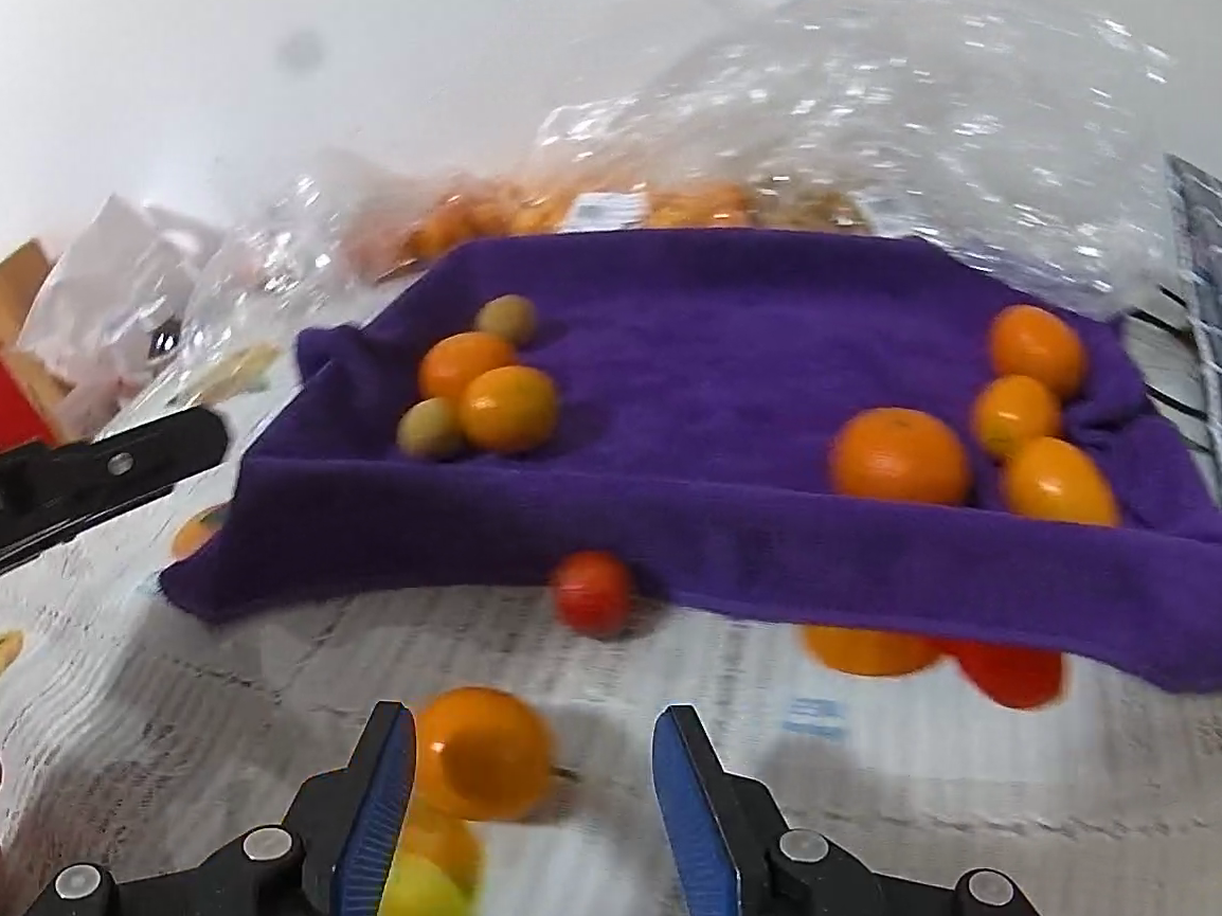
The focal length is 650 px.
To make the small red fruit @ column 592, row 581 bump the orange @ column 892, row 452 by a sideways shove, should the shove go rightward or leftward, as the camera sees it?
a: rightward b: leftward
a
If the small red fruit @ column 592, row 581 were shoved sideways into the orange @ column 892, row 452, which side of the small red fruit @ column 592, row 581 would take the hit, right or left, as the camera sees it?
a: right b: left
a
